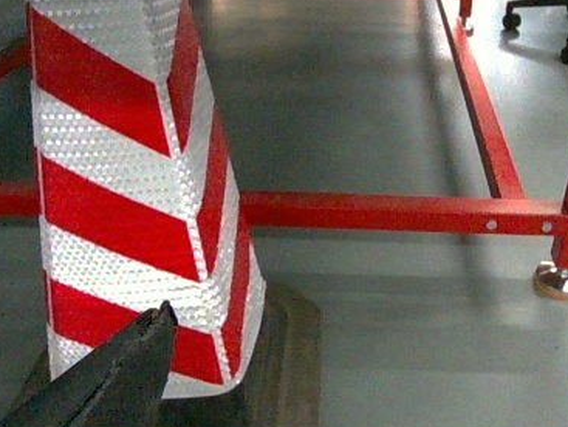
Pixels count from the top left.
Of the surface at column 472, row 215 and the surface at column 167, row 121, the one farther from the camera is the surface at column 472, row 215.
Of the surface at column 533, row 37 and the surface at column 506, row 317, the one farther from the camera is the surface at column 533, row 37.
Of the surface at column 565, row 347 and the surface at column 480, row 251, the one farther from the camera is the surface at column 480, row 251.
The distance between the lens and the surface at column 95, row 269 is 60 centimetres.
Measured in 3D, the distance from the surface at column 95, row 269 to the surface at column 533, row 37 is 170 centimetres.
